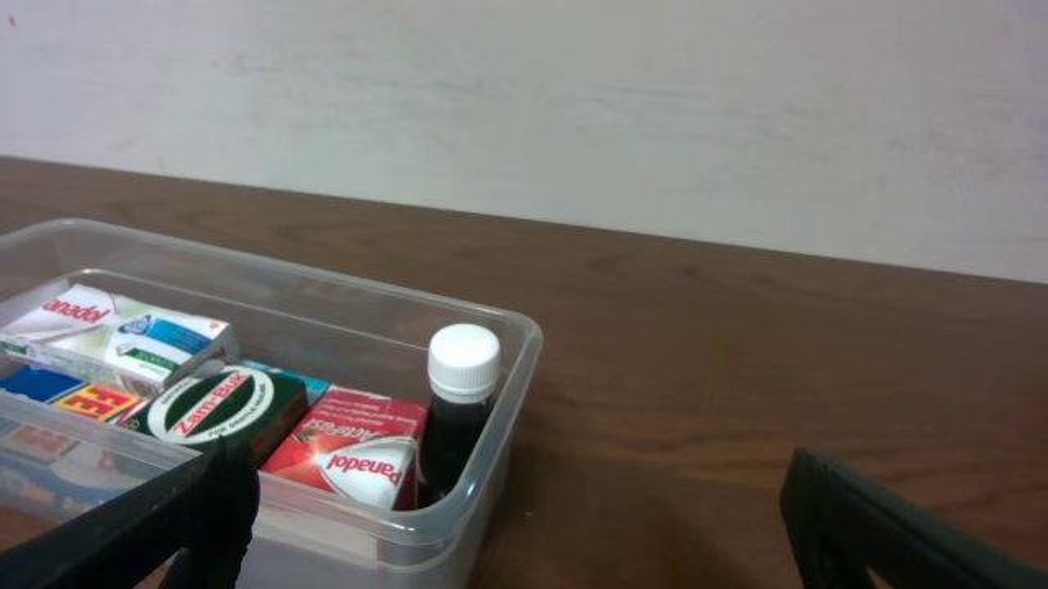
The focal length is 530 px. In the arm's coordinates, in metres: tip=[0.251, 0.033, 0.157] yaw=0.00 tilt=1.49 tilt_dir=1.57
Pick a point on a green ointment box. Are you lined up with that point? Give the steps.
Green ointment box: pixel (246, 403)
Where the gripper would land, going straight down: below the image
Offset right in the image ≈ -0.134 m
Offset up in the image ≈ 0.134 m
Image right, in the arm's axes = (cos(yaw), sin(yaw)) = (cos(0.00), sin(0.00)) = (1.000, 0.000)
Image up, in the arm's axes = (-sin(yaw), cos(yaw)) = (0.000, 1.000)
Move = offset right · image right + offset up · image up = -0.134 · (1.000, 0.000) + 0.134 · (0.000, 1.000) = (-0.134, 0.134) m
Target = tip + move = (0.251, 0.033) + (-0.134, 0.134) = (0.117, 0.167) m
Distance to move = √((-0.134)² + 0.134²) = 0.190 m
Lined up (within 0.02 m)? 0.190 ≥ 0.02, so no
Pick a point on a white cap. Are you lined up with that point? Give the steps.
White cap: pixel (464, 344)
Where the gripper would land, going straight down: below the image
Offset right in the image ≈ -0.022 m
Offset up in the image ≈ 0.113 m
Image right, in the arm's axes = (cos(yaw), sin(yaw)) = (cos(0.00), sin(0.00)) = (1.000, 0.000)
Image up, in the arm's axes = (-sin(yaw), cos(yaw)) = (0.000, 1.000)
Move = offset right · image right + offset up · image up = -0.022 · (1.000, 0.000) + 0.113 · (0.000, 1.000) = (-0.022, 0.113) m
Target = tip + move = (0.251, 0.033) + (-0.022, 0.113) = (0.229, 0.146) m
Distance to move = √((-0.022)² + 0.113²) = 0.115 m
Lined up (within 0.02 m)? 0.115 ≥ 0.02, so no
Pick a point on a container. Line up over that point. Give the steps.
Container: pixel (333, 326)
Where the gripper would land, going straight down: below the image
Offset right in the image ≈ -0.109 m
Offset up in the image ≈ 0.194 m
Image right, in the arm's axes = (cos(yaw), sin(yaw)) = (cos(0.00), sin(0.00)) = (1.000, 0.000)
Image up, in the arm's axes = (-sin(yaw), cos(yaw)) = (0.000, 1.000)
Move = offset right · image right + offset up · image up = -0.109 · (1.000, 0.000) + 0.194 · (0.000, 1.000) = (-0.109, 0.194) m
Target = tip + move = (0.251, 0.033) + (-0.109, 0.194) = (0.142, 0.227) m
Distance to move = √((-0.109)² + 0.194²) = 0.223 m
Lined up to begin with (within 0.02 m)? 0.223 ≥ 0.02, so no
